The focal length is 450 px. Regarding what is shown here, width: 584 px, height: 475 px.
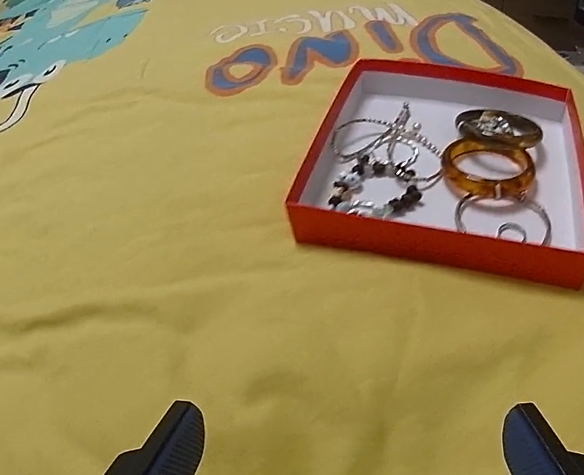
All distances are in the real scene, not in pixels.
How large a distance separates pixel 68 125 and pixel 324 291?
0.401 metres

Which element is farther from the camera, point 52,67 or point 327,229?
point 52,67

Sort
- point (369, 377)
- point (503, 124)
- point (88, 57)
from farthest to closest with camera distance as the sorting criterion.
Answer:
point (88, 57) → point (503, 124) → point (369, 377)

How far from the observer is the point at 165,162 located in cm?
39.6

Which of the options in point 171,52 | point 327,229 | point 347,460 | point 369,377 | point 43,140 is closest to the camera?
point 347,460

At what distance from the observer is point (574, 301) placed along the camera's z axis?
9.41 inches

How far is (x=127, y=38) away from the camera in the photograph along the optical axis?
0.680 meters

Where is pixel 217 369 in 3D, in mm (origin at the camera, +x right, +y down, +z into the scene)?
(-43, 73, 244)

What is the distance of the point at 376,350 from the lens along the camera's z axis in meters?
0.239

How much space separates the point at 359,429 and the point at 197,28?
629mm

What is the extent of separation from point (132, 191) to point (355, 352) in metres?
0.244

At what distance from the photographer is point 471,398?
21.2 cm

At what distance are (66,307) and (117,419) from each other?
0.353 feet

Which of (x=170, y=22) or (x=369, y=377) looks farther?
(x=170, y=22)

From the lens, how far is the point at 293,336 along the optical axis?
253 millimetres

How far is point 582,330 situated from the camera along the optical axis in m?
0.225

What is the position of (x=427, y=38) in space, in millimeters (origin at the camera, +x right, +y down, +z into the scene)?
(161, -256, 511)

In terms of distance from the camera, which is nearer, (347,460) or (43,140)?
(347,460)

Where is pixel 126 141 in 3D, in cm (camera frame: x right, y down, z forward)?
(-17.0, -10.0, 43.2)

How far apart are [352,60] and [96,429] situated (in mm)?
430

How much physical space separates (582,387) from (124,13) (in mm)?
978

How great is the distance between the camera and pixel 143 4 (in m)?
0.842

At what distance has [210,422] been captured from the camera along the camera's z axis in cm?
22.1
